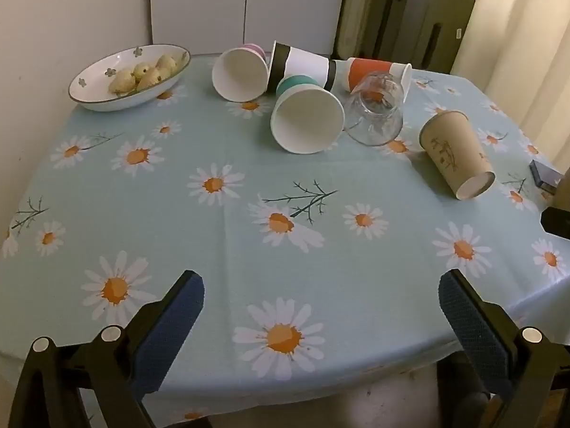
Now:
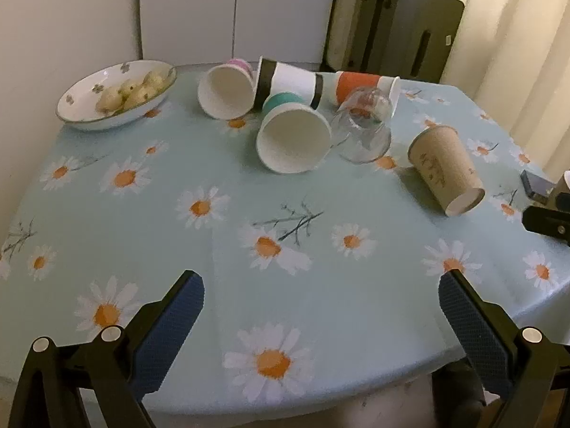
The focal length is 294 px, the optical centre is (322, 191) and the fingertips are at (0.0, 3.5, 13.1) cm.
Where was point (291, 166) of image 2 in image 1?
[305, 147]
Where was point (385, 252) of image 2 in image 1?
[396, 233]
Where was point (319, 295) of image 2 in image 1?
[332, 271]
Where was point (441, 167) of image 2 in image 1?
[452, 151]
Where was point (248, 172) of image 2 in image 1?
[262, 151]
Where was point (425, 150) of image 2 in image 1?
[436, 134]
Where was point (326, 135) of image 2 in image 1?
[339, 116]
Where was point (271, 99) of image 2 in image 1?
[285, 81]
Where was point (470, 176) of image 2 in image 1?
[480, 160]
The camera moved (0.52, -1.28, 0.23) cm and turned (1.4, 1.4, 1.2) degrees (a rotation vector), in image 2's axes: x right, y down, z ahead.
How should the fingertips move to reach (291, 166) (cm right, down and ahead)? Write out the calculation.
In image 1: (305, 147)
Lens distortion: too large to triangulate
Depth by eye: about 30.6 cm
Right of the camera = (x - centre x) * depth / focal length = (291 - 322) * 30.6 / 294 = -3.2 cm
Down from the camera = (y - centre y) * depth / focal length = (166 - 191) * 30.6 / 294 = -2.6 cm
Offset = (right, down, depth) - fingertips = (-3.2, -2.6, 30.6) - (0.0, 3.5, 13.1) = (-3.2, -6.1, 17.5) cm
Between the fingers? no
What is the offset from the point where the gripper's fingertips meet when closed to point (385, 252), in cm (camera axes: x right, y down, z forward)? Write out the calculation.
In image 1: (396, 233)
Lens distortion: too large to triangulate
Depth by eye: about 25.5 cm
Right of the camera: about 5.6 cm
Down from the camera: about 5.4 cm
Offset = (right, down, depth) - fingertips = (5.6, 5.4, 25.5) - (0.0, 3.5, 13.1) = (5.6, 1.9, 12.4) cm
Between the fingers? no
